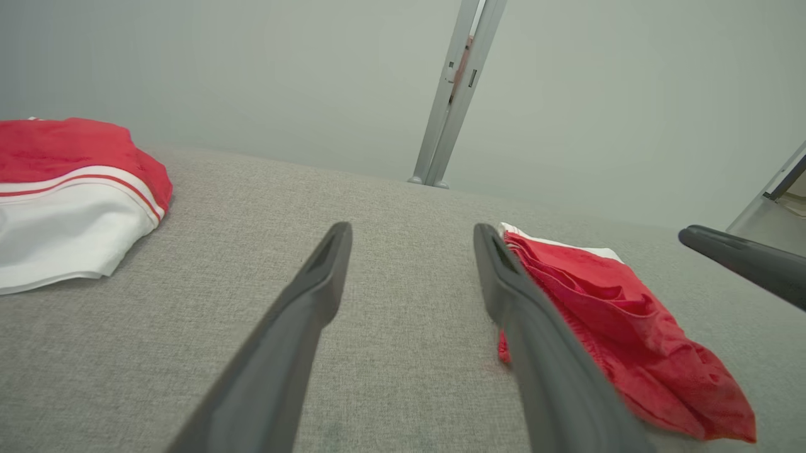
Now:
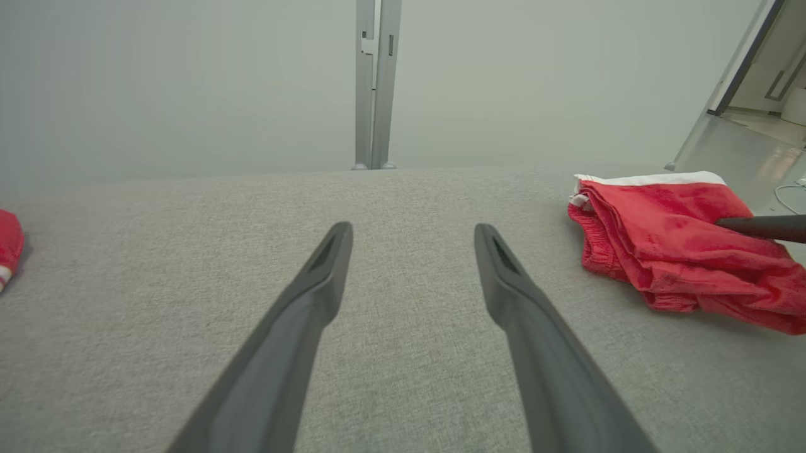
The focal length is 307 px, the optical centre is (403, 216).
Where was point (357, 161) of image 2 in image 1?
[415, 174]
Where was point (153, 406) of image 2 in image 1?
hidden
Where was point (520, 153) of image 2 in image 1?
[568, 198]
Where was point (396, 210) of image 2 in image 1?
[465, 231]
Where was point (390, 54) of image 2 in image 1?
[470, 85]
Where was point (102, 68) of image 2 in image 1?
[220, 51]
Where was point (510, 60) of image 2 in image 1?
[578, 110]
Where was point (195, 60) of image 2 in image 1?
[300, 60]
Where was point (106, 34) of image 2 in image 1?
[231, 23]
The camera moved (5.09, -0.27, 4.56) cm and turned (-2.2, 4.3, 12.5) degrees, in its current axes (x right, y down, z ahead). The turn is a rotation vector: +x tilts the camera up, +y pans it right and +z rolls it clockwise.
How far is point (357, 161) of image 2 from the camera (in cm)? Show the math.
Match in image 1: (415, 174)
Lens distortion: small
Without the rotation = (415, 174) rotated by (2.2, -4.3, -12.5) degrees = (381, 163)
Disparity in x = 381 - 357 = 24 px
Pixels from centre = 381 - 403 = -22 px
Depth = (focal length * move right - pixels from centre * move ahead) / disparity = (307 * 5.09 - (-22) * 4.56) / 24 = (1562.63 - (-100.32)) / 24 = 1662.95 / 24 = 69.3 cm
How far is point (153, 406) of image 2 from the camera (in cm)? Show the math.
Match in image 1: hidden, so can't triangulate
Depth by eye: about 14.1 cm
